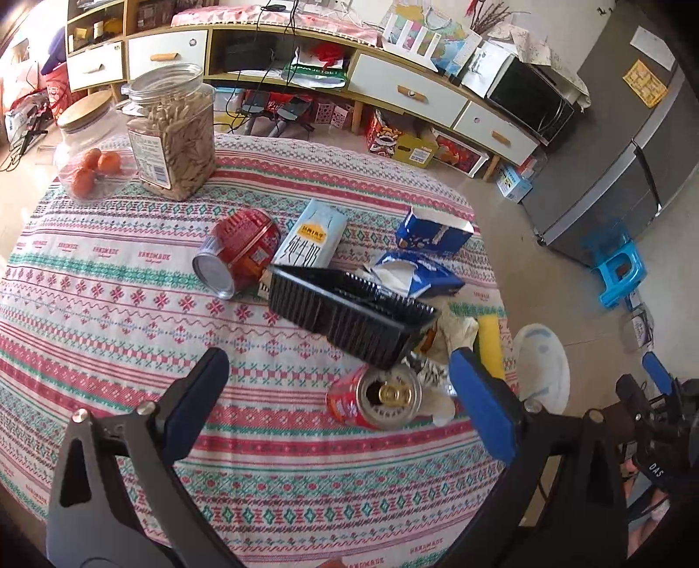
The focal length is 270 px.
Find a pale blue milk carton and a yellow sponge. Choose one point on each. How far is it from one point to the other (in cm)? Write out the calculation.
Pale blue milk carton: pixel (313, 240), depth ≈ 26.2 cm
Yellow sponge: pixel (491, 344), depth ≈ 24.0 cm
Gap in the image plane ≈ 21.2 cm
Depth gap = 26.2 - 24.0 = 2.2 cm
Straight-line distance = sqrt(gap in the image plane^2 + depth gap^2) = sqrt(21.2^2 + 2.2^2) = 21.3 cm
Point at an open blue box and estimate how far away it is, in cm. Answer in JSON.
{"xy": [432, 233], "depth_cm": 31.6}
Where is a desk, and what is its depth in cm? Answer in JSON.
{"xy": [109, 306], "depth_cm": 19.5}
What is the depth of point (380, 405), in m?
0.159
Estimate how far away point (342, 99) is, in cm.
96.3
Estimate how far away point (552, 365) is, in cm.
38.1
